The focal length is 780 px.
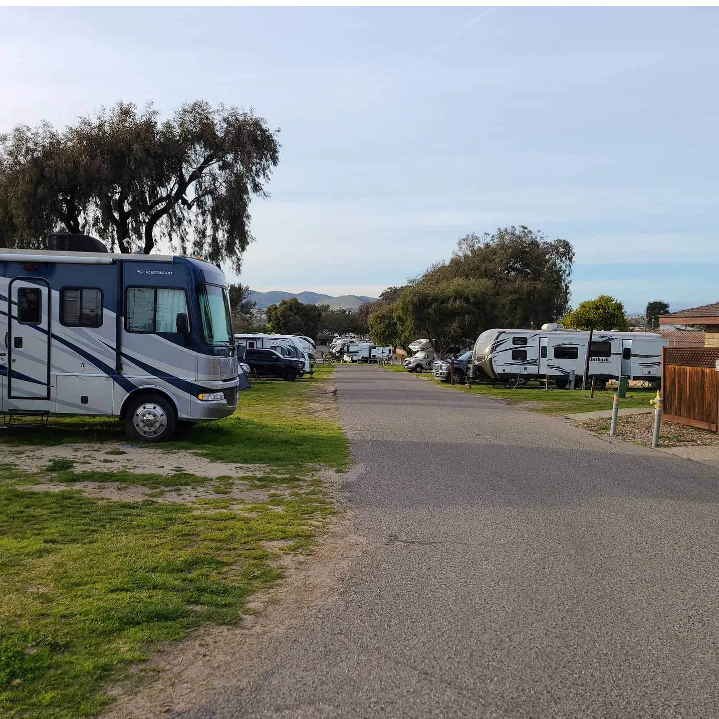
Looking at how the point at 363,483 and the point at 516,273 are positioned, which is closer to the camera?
the point at 363,483

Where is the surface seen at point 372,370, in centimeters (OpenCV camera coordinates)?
(88, 78, 5519)

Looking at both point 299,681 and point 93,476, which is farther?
point 93,476

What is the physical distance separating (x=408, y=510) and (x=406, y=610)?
10.4ft

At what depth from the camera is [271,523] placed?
7.50 m

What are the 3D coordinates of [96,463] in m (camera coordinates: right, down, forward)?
(-3.44, 1.36, 10.22)

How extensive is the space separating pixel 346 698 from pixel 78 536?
11.8ft

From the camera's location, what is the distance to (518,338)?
33.0m

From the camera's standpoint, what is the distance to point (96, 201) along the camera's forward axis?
26.6m

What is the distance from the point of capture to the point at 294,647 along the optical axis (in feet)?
14.7

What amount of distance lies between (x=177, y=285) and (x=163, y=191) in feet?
53.4

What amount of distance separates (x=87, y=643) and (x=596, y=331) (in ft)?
103

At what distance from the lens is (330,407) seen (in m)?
21.5

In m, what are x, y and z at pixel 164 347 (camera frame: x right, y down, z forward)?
(-3.04, -0.18, 12.19)

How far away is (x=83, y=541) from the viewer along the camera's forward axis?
6.43m

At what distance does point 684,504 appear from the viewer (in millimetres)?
9064

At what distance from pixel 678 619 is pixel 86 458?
313 inches

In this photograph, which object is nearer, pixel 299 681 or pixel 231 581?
pixel 299 681

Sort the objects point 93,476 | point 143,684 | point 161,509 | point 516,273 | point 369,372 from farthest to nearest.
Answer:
point 516,273
point 369,372
point 93,476
point 161,509
point 143,684

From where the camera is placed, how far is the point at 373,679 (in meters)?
4.04

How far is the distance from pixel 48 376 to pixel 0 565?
276 inches

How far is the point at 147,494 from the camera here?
8510 millimetres

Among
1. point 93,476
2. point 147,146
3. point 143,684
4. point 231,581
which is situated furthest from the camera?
point 147,146
